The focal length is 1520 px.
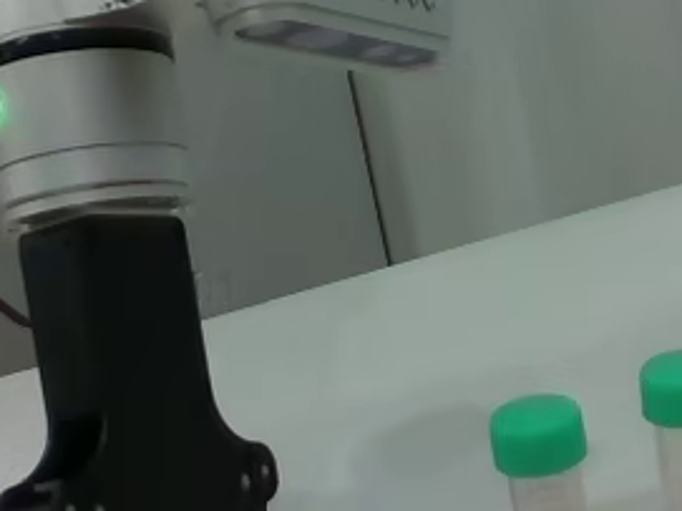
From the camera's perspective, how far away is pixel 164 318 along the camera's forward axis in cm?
42.5

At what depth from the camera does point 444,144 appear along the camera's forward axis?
1.733 m

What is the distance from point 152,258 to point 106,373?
3.4cm

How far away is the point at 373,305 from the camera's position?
0.824 meters

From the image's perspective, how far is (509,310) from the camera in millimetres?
779

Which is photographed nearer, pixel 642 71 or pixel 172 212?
pixel 172 212

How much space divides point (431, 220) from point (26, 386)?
1106 mm

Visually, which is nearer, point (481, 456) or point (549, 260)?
point (481, 456)

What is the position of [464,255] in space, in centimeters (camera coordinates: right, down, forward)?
(7.1, 0.0, 88.0)

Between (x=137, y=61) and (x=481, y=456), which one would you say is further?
(x=481, y=456)

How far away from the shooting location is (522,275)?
2.726ft

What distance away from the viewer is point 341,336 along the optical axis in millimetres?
790

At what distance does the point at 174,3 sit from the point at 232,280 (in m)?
1.603

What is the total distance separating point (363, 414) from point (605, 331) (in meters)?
0.131

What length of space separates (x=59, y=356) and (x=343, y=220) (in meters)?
1.624

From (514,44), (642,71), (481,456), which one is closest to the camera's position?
(481,456)

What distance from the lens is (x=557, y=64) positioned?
54.65 inches

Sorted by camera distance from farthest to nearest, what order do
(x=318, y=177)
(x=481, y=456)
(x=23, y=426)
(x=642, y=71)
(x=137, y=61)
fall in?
(x=318, y=177) → (x=642, y=71) → (x=23, y=426) → (x=481, y=456) → (x=137, y=61)

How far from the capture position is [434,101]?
1.726 metres

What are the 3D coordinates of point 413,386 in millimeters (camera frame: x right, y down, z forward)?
(34, 61, 707)

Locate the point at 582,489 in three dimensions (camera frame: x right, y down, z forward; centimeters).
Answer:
(5.7, 5.6, 35.8)

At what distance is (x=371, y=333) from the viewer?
0.787 meters

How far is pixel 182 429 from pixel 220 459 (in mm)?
15
